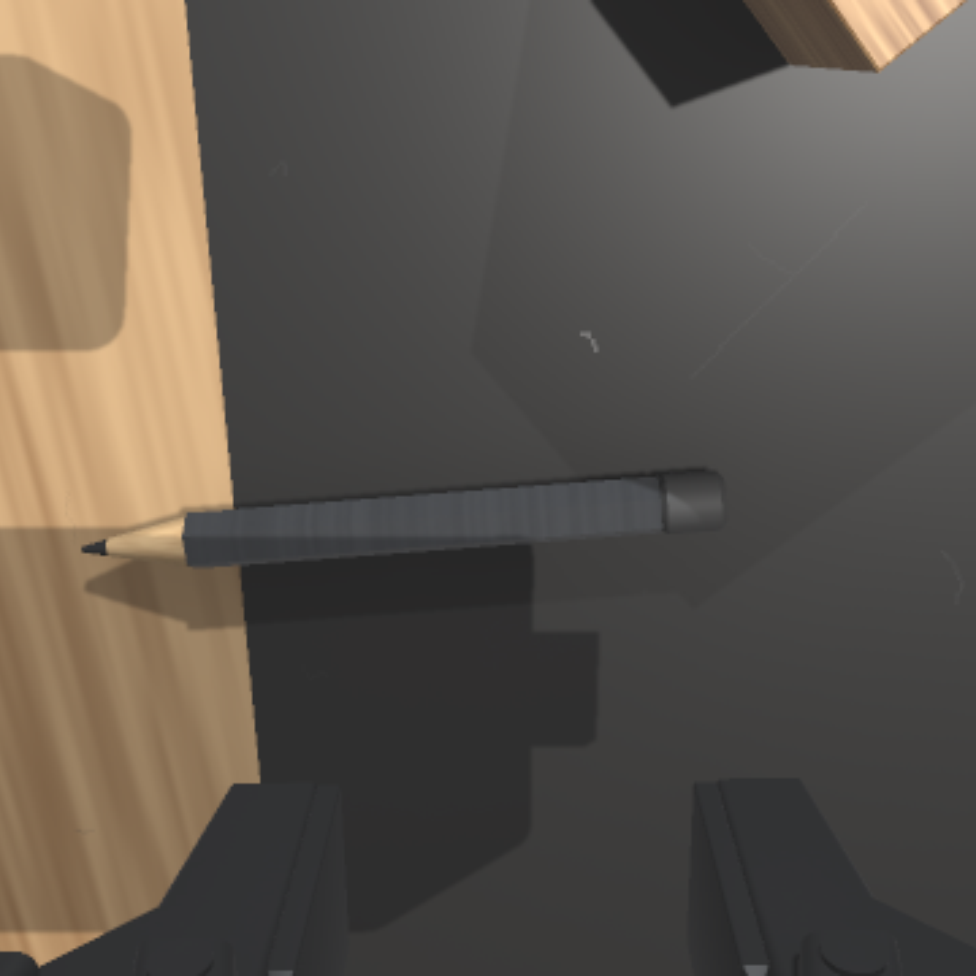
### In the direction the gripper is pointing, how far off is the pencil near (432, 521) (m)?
~0.088 meters

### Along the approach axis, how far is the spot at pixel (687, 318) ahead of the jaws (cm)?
~9.5 centimeters

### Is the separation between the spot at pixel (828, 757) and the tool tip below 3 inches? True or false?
false

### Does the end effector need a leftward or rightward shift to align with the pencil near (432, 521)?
left

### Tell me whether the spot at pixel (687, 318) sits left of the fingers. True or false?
false

